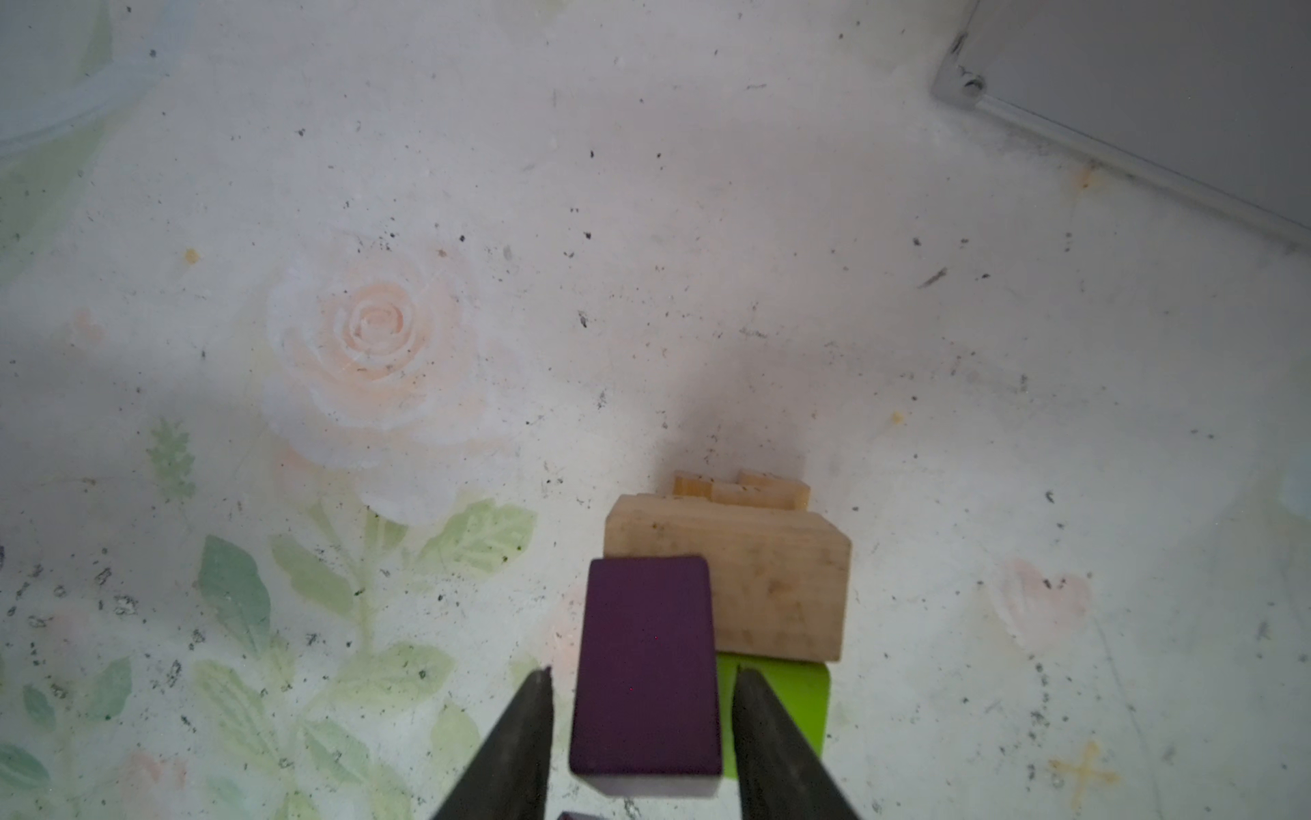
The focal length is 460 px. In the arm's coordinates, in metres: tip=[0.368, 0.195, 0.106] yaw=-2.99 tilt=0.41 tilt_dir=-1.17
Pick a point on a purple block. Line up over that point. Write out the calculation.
Purple block: at (649, 687)
Going straight down, the gripper lands at: (638, 696)
Gap right in the image: about 0.003 m
Gap up in the image: about 0.006 m
Image right, in the arm's axes = (cos(yaw), sin(yaw)) = (cos(-2.99), sin(-2.99)) = (-0.989, -0.151)
Image up, in the arm's axes = (-sin(yaw), cos(yaw)) = (0.151, -0.989)
Move = gap right * image right + gap up * image up = 0.003 * (-0.989, -0.151) + 0.006 * (0.151, -0.989) = (-0.002, -0.006) m
Goal = tip + move = (0.368, 0.195) + (-0.002, -0.006) = (0.366, 0.189) m
Distance to move = sqrt((-0.002)^2 + (-0.006)^2) = 0.006 m
Lined up to begin with (within 0.02 m)? 0.006 < 0.02, so yes
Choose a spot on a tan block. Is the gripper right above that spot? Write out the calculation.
Tan block: at (776, 556)
Going straight down, the gripper lands at: (638, 696)
Gap right in the image: about 0.031 m
Gap up in the image: about 0.022 m
Image right, in the arm's axes = (cos(yaw), sin(yaw)) = (cos(-2.99), sin(-2.99)) = (-0.989, -0.151)
Image up, in the arm's axes = (-sin(yaw), cos(yaw)) = (0.151, -0.989)
Move = gap right * image right + gap up * image up = 0.031 * (-0.989, -0.151) + 0.022 * (0.151, -0.989) = (-0.027, -0.026) m
Goal = tip + move = (0.368, 0.195) + (-0.027, -0.026) = (0.341, 0.169) m
Distance to move = sqrt((-0.027)^2 + (-0.026)^2) = 0.037 m
Lined up (within 0.02 m)? 0.037 >= 0.02, so no
